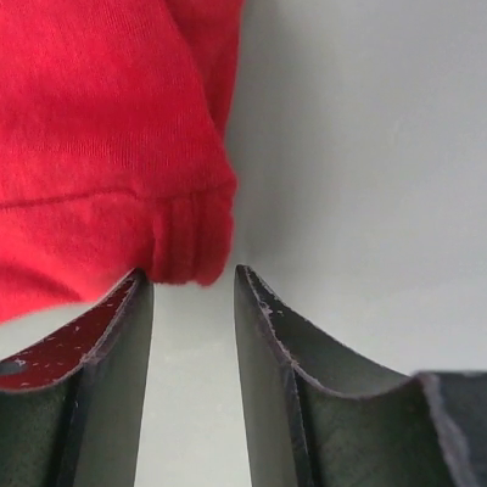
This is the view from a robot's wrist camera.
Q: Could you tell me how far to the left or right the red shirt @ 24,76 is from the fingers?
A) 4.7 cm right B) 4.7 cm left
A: B
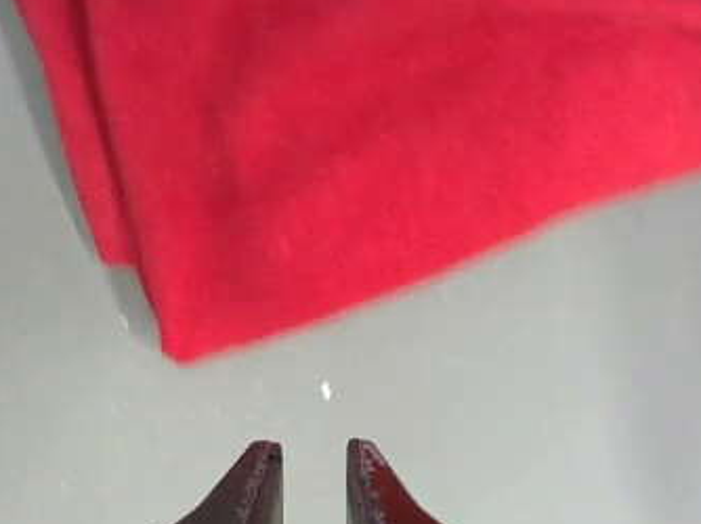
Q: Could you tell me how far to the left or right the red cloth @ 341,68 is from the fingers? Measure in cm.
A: 0.8 cm right
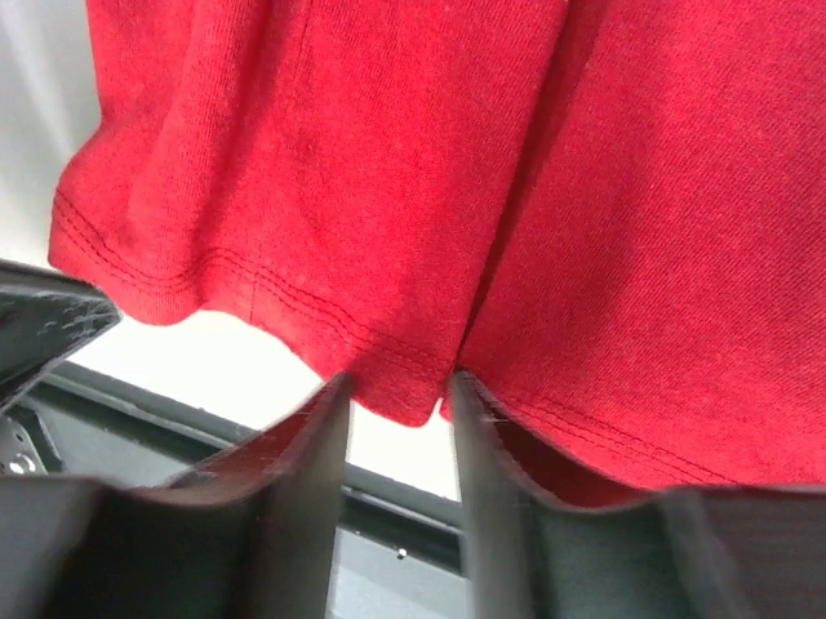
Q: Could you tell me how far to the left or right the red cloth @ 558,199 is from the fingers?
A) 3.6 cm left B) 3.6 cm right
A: B
